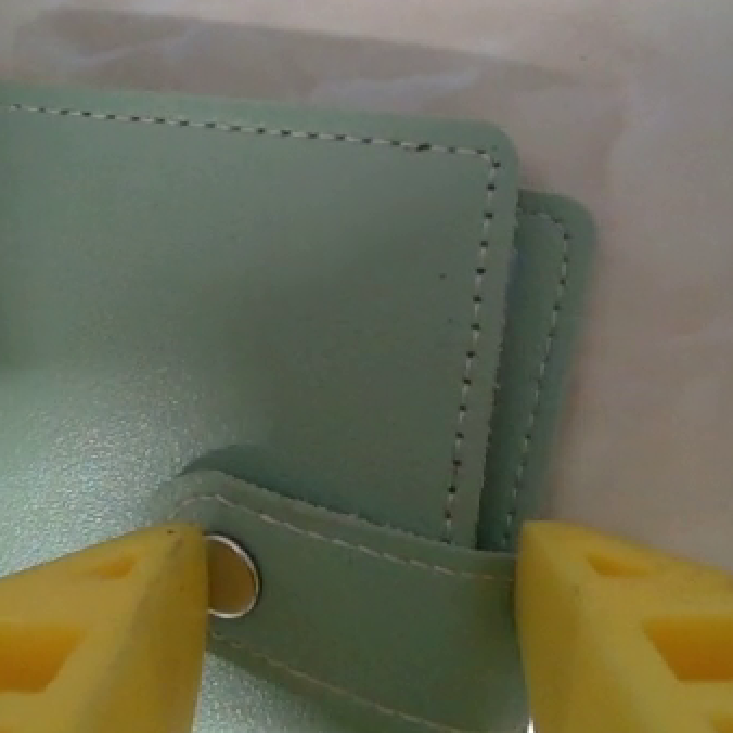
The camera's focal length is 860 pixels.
Would cropping away the left half of the photo leave the snap button seen at [235, 580] in it?
no
Which side, left or right, should the arm veer to avoid clipping the snap button seen at [235, 580]?
right
